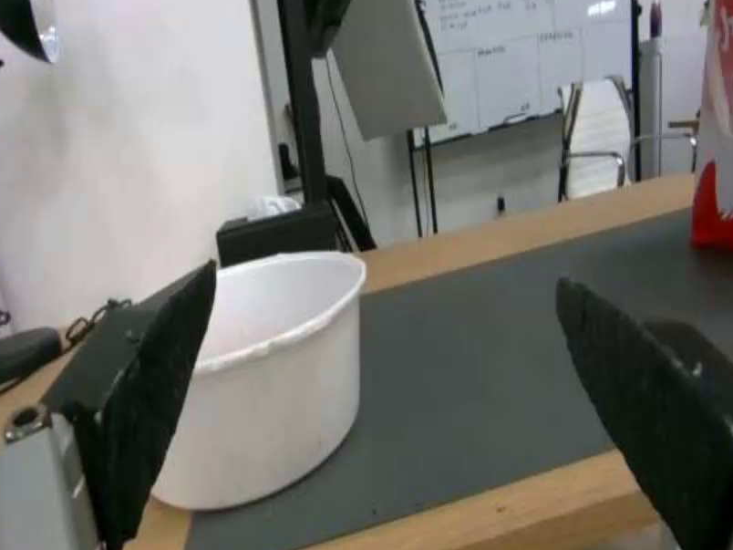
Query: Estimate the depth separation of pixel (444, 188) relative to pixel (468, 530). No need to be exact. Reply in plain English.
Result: It's 295 centimeters deeper.
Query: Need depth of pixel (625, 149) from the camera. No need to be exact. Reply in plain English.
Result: Roughly 269 centimeters from the viewpoint.
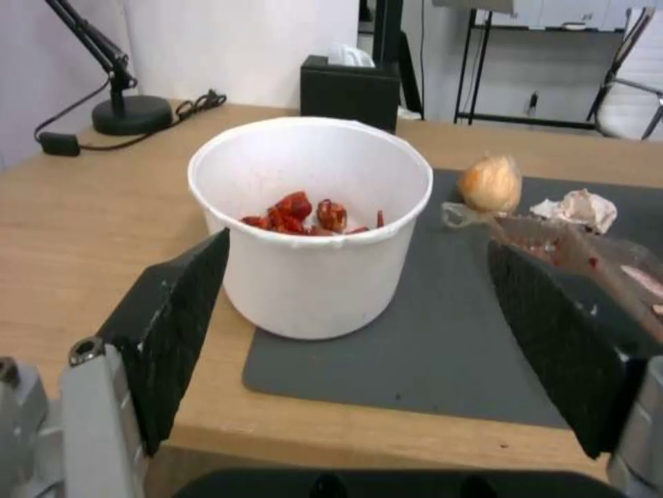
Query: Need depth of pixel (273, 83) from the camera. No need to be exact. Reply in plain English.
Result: Roughly 80 centimeters from the viewpoint.
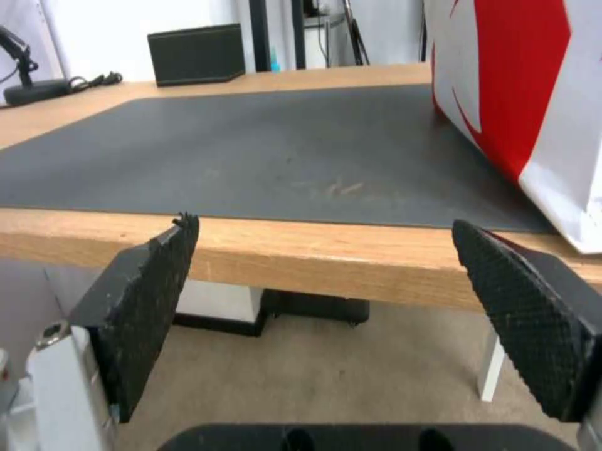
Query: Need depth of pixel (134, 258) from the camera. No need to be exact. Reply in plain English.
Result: Roughly 9 centimeters from the viewpoint.
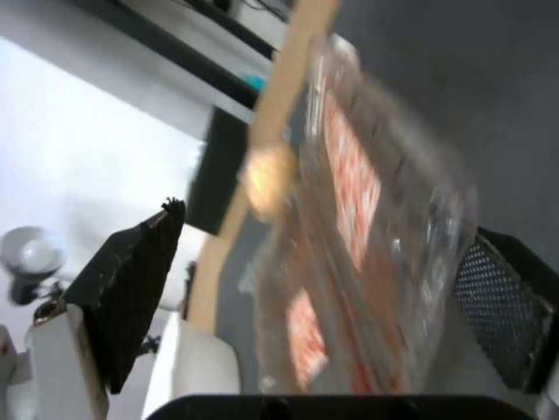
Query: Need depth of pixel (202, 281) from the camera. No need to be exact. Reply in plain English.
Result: Roughly 76 centimeters from the viewpoint.
